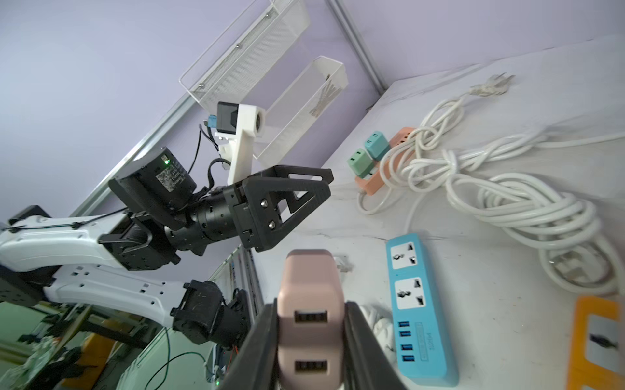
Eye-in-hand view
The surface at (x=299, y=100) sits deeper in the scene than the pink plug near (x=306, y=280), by 59.0 cm.
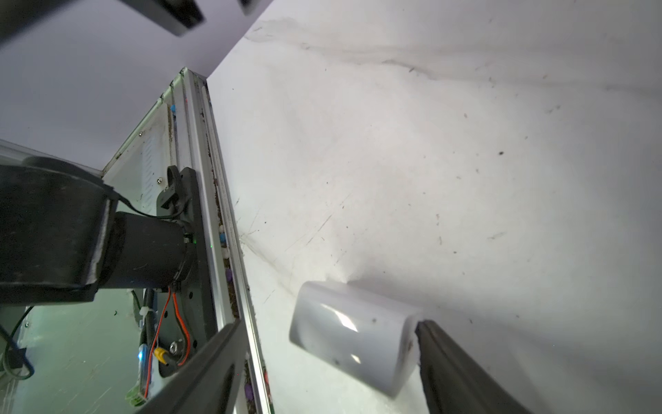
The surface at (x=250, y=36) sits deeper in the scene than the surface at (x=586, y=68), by 19.7 cm.
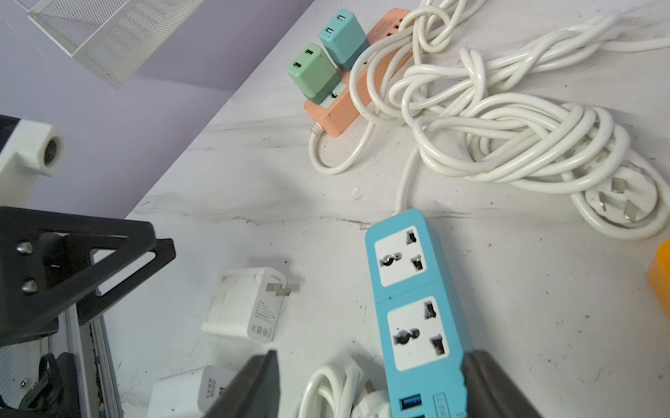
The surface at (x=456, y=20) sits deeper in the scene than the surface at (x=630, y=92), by 9.7 cm.
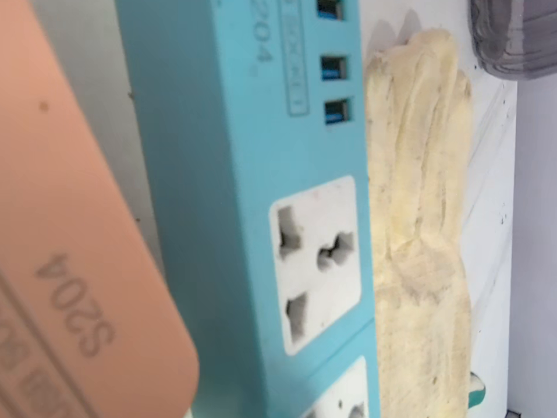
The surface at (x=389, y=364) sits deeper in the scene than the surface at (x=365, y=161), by 5.5 cm.
